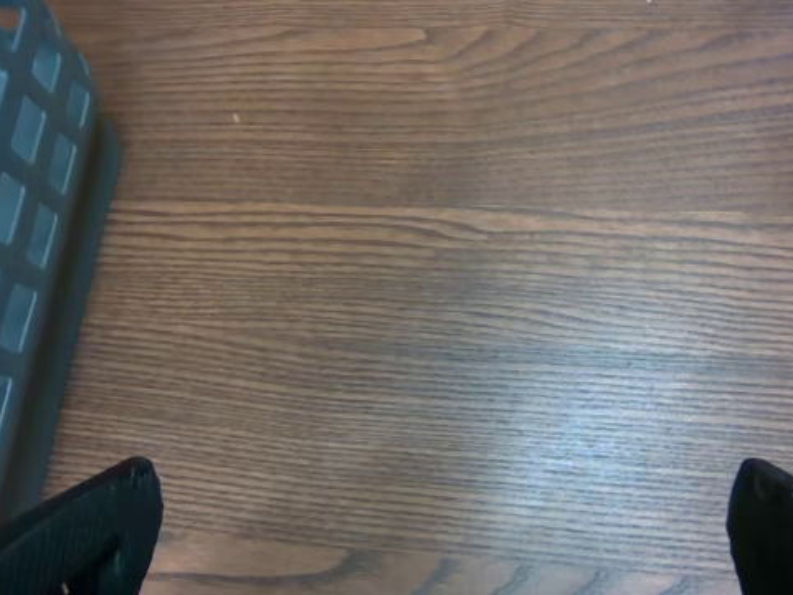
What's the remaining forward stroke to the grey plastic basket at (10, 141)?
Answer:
13.7 centimetres.
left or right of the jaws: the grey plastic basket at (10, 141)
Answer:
Left.
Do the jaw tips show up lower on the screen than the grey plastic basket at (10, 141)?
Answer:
Yes.
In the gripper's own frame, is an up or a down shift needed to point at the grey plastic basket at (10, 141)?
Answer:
Up.
